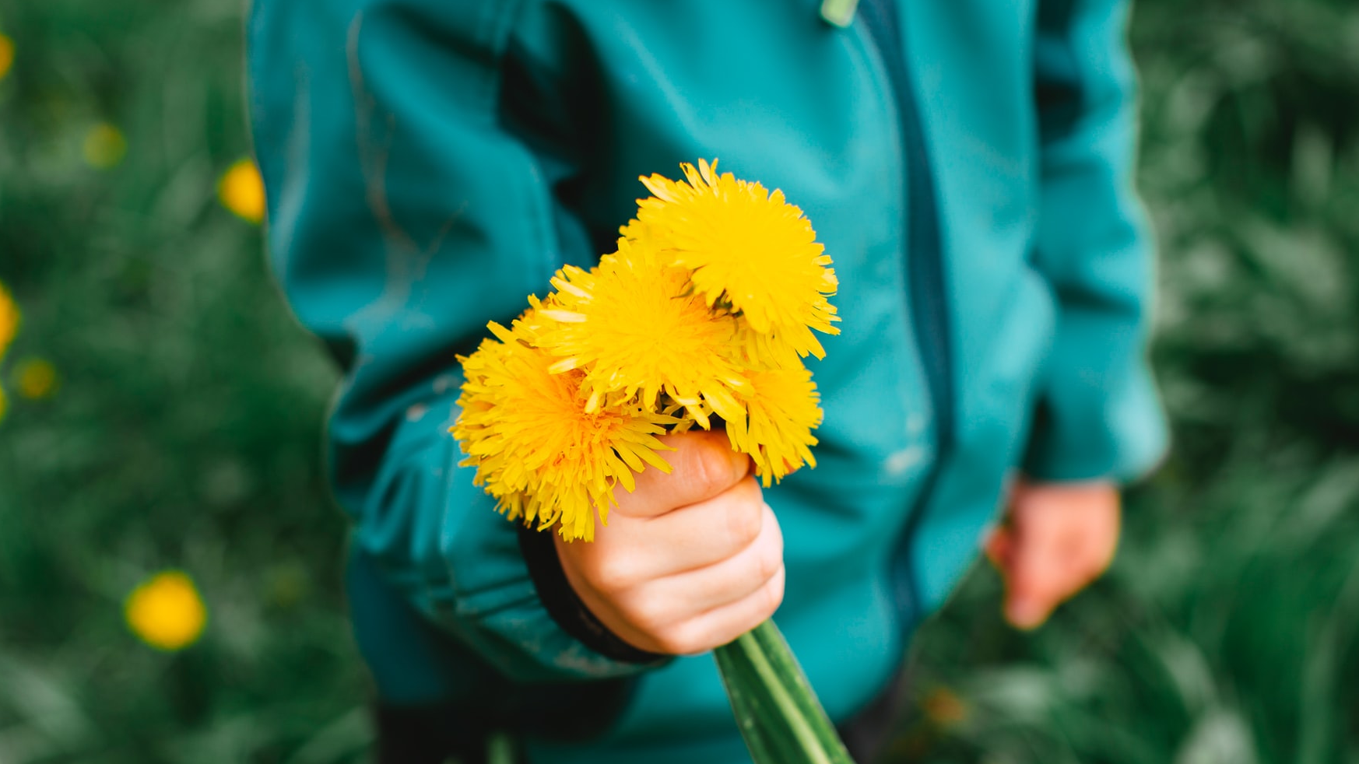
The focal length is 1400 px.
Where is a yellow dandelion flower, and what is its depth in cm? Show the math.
Location: (548, 438)
Endpoints: (462, 361), (630, 488)
Size in pixels = √((630 - 462)² + (488 - 361)²) = 211 px
Physical size ≈ 4.9 cm
Depth = focal length · physical size / size in pixels = 1400 · 4.9 / 211 = 32.5 cm
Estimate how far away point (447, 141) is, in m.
0.464
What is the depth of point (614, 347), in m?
0.304
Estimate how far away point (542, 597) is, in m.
0.421
